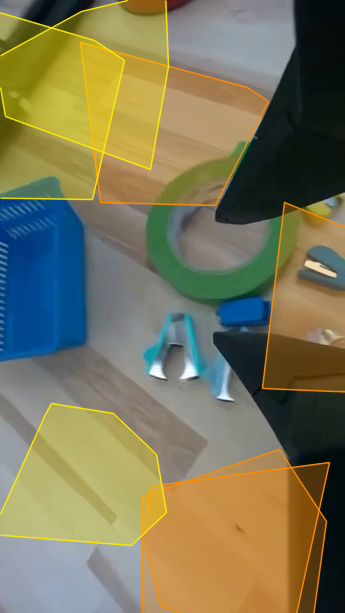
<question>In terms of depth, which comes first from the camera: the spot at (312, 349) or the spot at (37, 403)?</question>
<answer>the spot at (312, 349)</answer>
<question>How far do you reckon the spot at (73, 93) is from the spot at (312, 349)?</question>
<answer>roughly 42 centimetres</answer>
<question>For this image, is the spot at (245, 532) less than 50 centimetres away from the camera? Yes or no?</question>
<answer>yes</answer>
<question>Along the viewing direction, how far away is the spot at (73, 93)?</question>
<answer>roughly 37 centimetres</answer>
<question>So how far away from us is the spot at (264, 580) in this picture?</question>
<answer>roughly 20 centimetres</answer>
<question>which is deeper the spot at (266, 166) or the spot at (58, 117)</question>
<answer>the spot at (58, 117)</answer>
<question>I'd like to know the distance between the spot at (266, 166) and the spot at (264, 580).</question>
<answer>roughly 25 centimetres</answer>
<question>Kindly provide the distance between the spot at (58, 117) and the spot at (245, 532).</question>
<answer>roughly 45 centimetres</answer>
